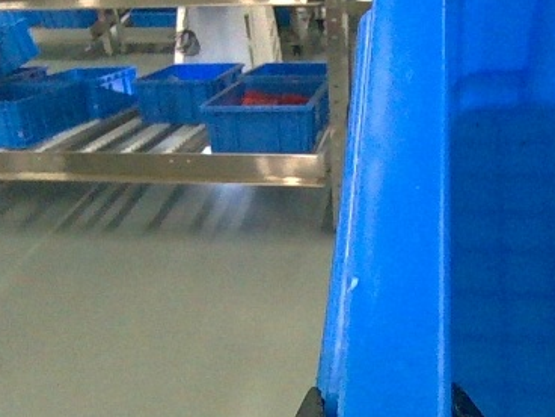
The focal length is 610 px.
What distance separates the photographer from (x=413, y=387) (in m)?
0.08

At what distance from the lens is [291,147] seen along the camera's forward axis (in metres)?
1.92

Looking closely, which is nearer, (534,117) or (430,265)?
(430,265)

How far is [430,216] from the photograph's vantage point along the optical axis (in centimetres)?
9.5

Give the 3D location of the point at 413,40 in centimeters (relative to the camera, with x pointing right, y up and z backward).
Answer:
(2.7, 3.3, -12.3)

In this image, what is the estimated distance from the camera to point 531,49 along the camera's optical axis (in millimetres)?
278

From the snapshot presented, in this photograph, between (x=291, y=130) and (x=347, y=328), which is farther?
(x=291, y=130)

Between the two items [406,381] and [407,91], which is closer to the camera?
[406,381]

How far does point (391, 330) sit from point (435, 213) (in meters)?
0.02

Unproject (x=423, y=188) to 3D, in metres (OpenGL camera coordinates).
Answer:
(0.024, 0.003, -0.099)

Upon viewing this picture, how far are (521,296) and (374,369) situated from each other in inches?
7.56

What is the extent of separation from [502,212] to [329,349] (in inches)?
8.05

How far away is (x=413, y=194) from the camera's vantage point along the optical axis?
9.9 centimetres

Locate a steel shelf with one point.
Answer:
(88, 165)

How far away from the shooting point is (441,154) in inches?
4.05

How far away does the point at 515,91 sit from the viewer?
29.9cm

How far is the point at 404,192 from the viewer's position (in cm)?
9.9

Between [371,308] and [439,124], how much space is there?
0.126 ft
